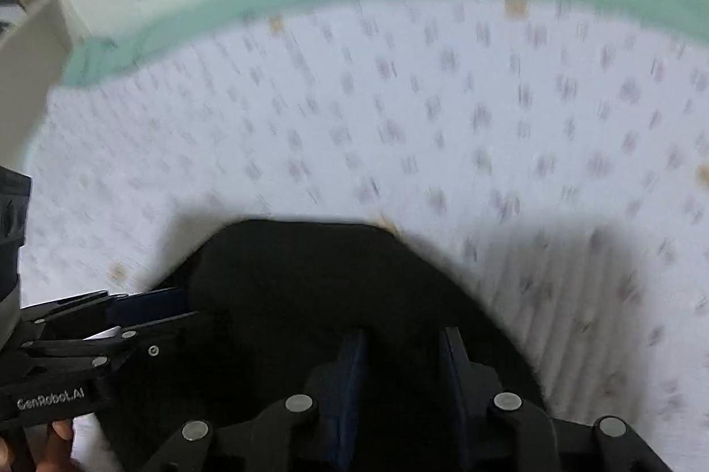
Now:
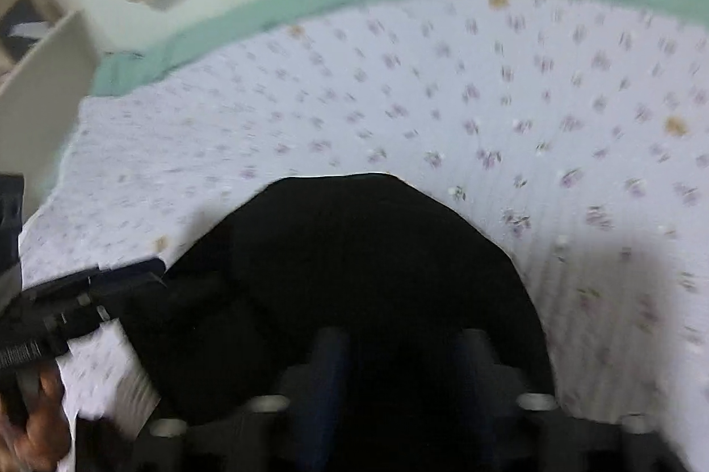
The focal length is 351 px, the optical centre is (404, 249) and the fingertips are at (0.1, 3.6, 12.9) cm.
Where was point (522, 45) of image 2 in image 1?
[543, 64]
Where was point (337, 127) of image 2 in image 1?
[319, 148]
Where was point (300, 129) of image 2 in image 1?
[275, 147]
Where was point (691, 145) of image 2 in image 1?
out of view
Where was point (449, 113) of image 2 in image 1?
[455, 141]
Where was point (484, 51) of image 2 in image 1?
[498, 67]
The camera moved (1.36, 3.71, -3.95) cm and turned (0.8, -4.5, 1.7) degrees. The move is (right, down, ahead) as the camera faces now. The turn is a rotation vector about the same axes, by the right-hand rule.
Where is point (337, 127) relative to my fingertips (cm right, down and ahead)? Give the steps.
Same point in image 1: (319, 148)
Lens distortion: too large to triangulate
Estimated depth ≈ 28.7 cm
Right of the camera ≈ -5.8 cm
Down from the camera ≈ -10.6 cm
From the fingertips = (right, down, depth) − fingertips = (-5.8, -10.6, 28.7) − (0.1, 3.6, 12.9) = (-5.9, -14.2, 15.8) cm
Would closing now pinch that exact spot? no
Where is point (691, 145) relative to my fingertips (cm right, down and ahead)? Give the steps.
Same point in image 1: out of view, so can't triangulate
Estimated depth ≈ 17.5 cm
Right of the camera ≈ 20.0 cm
Down from the camera ≈ -7.3 cm
From the fingertips = (right, down, depth) − fingertips = (20.0, -7.3, 17.5) − (0.1, 3.6, 12.9) = (19.9, -10.9, 4.6) cm
Would closing now pinch that exact spot? no
